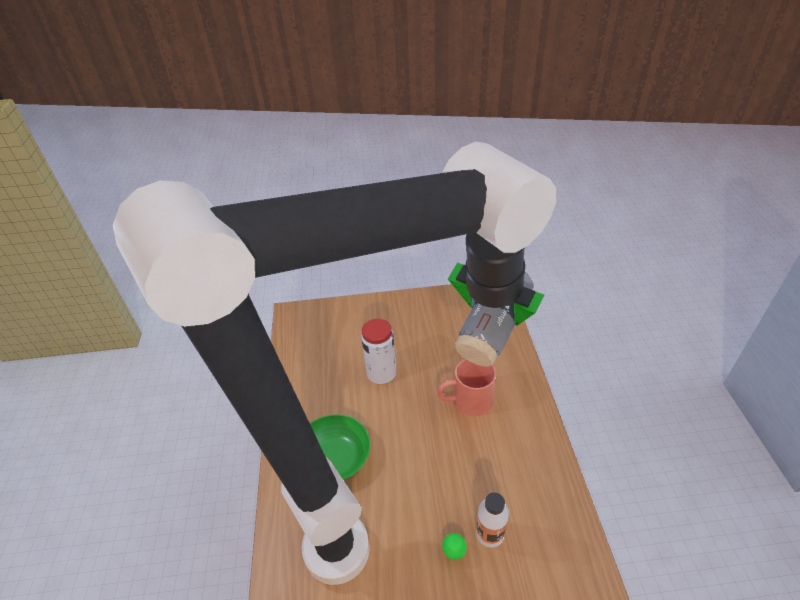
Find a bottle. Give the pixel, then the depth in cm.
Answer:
[492,520], 84.6 cm

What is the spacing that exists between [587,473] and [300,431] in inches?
54.56

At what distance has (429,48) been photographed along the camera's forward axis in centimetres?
328.2

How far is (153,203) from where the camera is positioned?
415 millimetres

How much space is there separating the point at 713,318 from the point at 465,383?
1.54 meters

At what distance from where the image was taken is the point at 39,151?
1.69m

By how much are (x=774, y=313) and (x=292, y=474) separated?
162.5 centimetres

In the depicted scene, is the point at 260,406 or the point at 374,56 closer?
the point at 260,406

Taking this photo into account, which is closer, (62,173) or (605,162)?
(605,162)

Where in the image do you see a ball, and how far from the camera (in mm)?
(454, 546), 871 mm

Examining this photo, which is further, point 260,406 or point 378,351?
point 378,351

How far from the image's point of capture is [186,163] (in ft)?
10.76

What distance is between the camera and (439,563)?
89.0cm

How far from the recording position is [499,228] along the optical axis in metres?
0.52

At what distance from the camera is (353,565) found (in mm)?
861

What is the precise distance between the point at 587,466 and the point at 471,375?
870 mm

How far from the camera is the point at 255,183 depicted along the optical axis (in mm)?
3081

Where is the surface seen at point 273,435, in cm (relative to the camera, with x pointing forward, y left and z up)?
(59.0, 13.6, -14.6)

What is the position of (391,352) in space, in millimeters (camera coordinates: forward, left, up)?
(1100, 17, -105)
